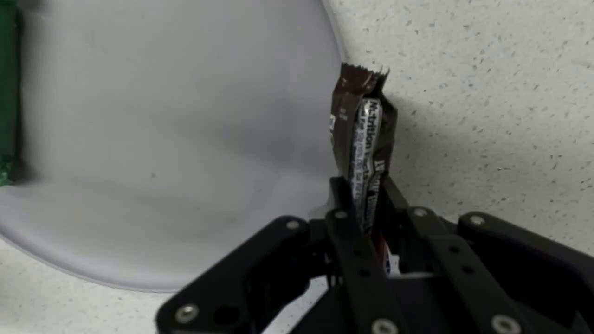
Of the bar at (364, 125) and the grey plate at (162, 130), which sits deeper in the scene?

the grey plate

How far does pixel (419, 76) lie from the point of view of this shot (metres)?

approximately 0.195 m

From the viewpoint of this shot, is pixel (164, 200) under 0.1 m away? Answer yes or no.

no

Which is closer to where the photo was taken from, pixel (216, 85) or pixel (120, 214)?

pixel (216, 85)

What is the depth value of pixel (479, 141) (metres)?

approximately 0.211 m

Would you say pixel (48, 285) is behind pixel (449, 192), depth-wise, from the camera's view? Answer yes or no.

yes

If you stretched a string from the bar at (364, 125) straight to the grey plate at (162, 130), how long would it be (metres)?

approximately 0.137 m

